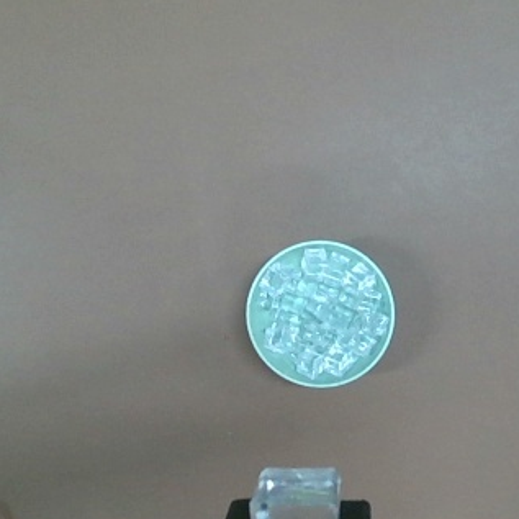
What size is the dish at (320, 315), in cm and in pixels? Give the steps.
Physical span ≈ 13.5 cm
Edge pixels: (246, 314), (395, 314)
Span in the image = 395 - 246 = 149 px
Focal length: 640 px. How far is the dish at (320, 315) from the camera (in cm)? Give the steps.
Distance = focal length · physical span / span in the image = 640 · 13.5 / 149 = 58.0 cm
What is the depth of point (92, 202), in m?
0.61
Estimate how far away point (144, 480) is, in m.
0.65
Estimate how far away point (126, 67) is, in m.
0.60
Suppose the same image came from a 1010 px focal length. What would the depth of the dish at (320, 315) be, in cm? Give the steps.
Distance = focal length · physical span / span in the image = 1010 · 13.5 / 149 = 91.5 cm
